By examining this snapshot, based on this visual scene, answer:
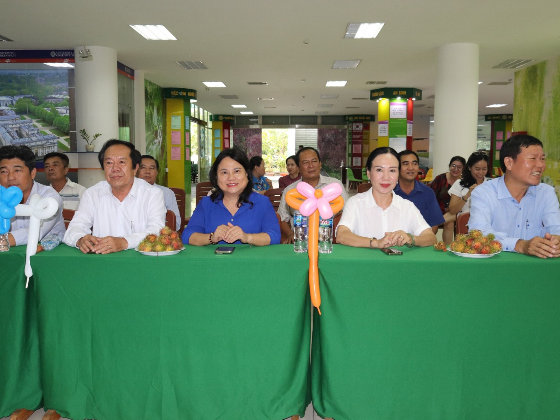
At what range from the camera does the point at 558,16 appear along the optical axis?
22.9 feet

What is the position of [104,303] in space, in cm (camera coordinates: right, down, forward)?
(-81, 43, 203)

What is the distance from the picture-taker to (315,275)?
6.40 ft

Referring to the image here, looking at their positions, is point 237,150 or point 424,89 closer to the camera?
point 237,150

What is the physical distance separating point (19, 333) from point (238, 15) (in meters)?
5.89

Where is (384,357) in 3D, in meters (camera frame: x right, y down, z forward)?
(0.47, 0.65, 1.97)

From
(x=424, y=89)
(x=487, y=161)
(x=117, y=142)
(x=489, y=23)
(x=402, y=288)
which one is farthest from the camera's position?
(x=424, y=89)

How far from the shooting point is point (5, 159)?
9.13ft

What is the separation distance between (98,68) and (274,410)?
8.37 meters

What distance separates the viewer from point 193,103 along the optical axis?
1803cm

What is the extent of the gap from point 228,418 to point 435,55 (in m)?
9.26

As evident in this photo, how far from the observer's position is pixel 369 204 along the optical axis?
2.77 m

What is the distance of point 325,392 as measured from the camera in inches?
79.2

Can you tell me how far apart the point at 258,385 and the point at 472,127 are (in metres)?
8.07

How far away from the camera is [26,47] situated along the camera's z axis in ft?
29.2

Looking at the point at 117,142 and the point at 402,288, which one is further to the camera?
the point at 117,142

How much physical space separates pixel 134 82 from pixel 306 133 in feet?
48.6

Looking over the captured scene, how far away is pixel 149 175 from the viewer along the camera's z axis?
481 centimetres

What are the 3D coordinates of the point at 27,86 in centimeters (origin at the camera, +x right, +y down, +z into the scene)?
(-529, -259, 918)

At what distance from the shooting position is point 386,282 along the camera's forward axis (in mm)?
1960

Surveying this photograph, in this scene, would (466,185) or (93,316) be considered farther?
(466,185)

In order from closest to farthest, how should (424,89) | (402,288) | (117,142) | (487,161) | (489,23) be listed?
(402,288) < (117,142) < (487,161) < (489,23) < (424,89)

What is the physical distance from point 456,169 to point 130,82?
8.35m
